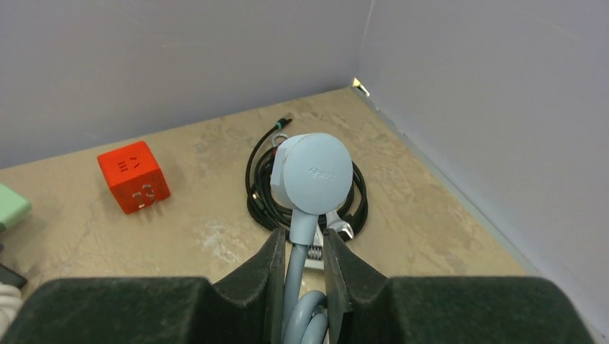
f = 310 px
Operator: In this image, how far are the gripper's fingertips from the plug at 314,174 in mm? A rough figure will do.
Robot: 31 mm
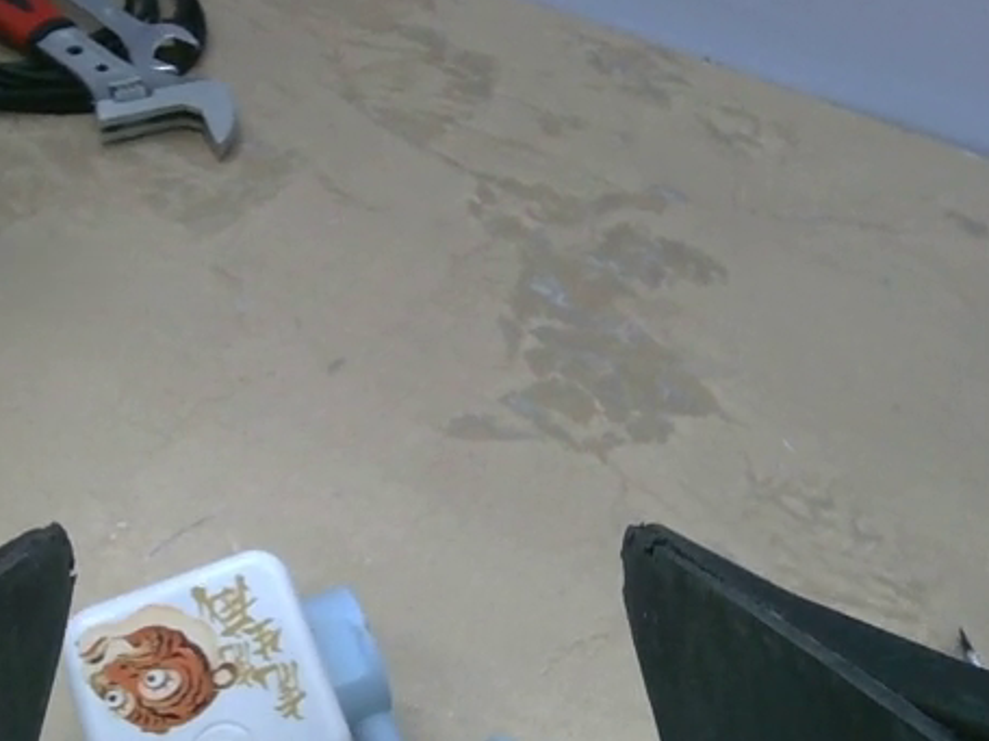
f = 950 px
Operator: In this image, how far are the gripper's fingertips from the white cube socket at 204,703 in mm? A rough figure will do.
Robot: 84 mm
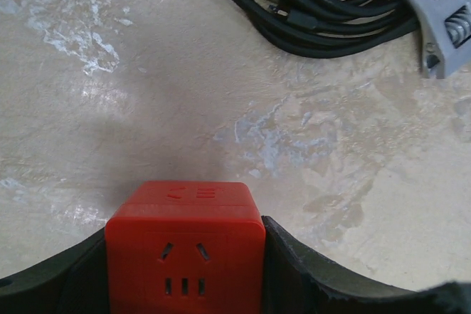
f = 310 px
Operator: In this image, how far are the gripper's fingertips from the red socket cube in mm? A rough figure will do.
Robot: 40 mm
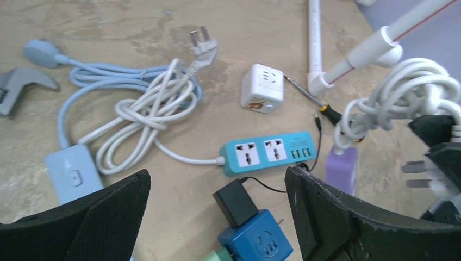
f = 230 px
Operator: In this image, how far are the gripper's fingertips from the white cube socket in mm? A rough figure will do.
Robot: 241 mm
